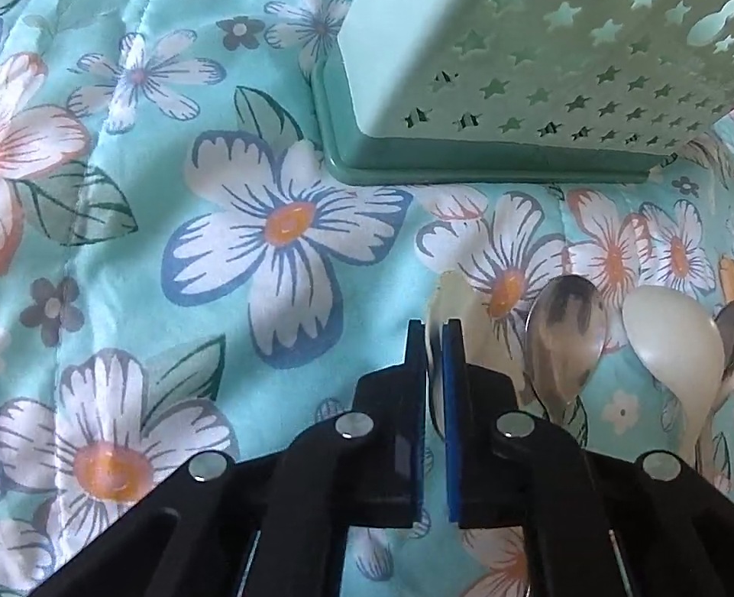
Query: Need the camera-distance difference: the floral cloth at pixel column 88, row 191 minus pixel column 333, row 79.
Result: about -3.9 centimetres
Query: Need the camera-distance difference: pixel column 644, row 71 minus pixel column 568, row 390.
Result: about -3.1 centimetres
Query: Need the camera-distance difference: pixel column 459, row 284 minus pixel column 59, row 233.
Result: about 4.3 centimetres
